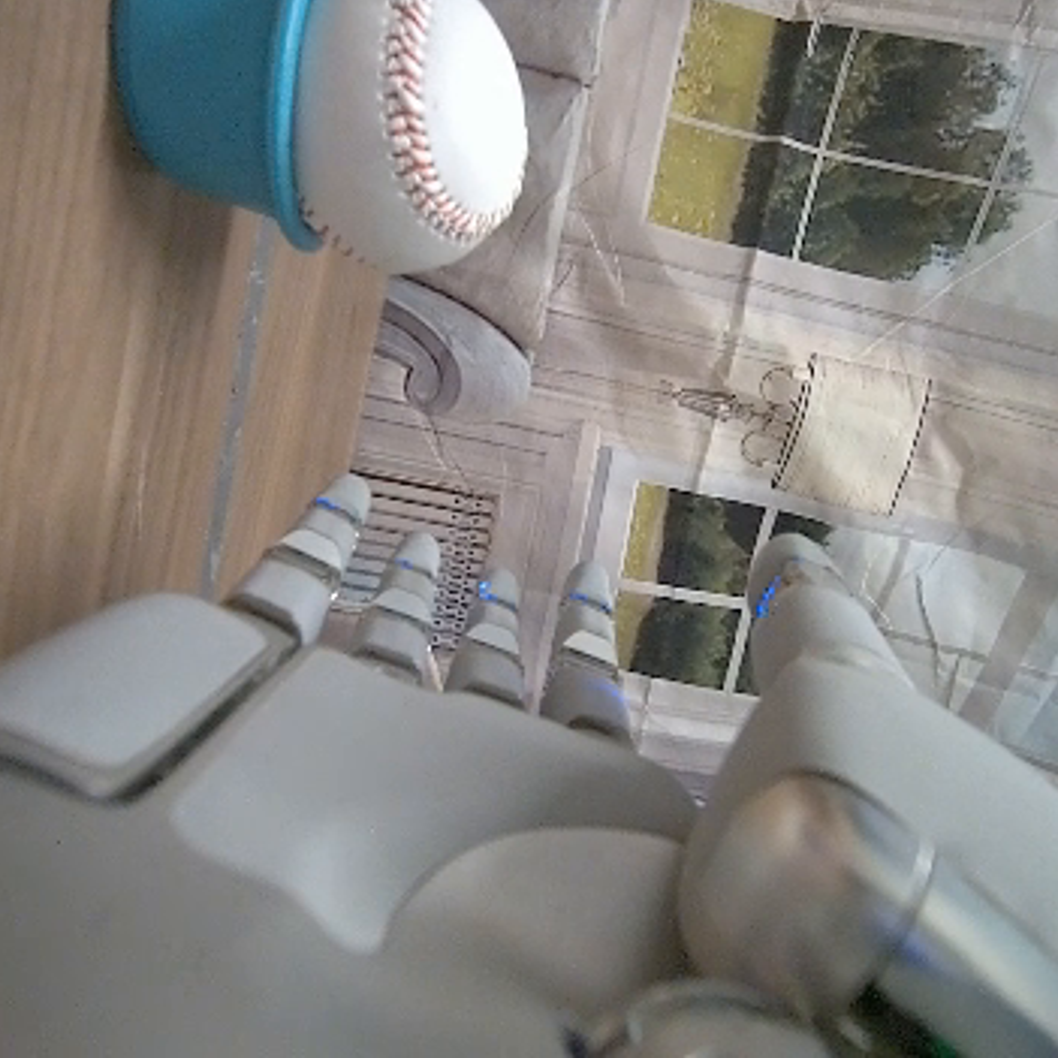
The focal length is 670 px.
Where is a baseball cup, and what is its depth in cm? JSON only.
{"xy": [348, 110], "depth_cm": 15.7}
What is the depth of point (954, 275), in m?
0.538
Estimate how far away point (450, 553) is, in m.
0.589
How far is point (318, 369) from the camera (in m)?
0.388
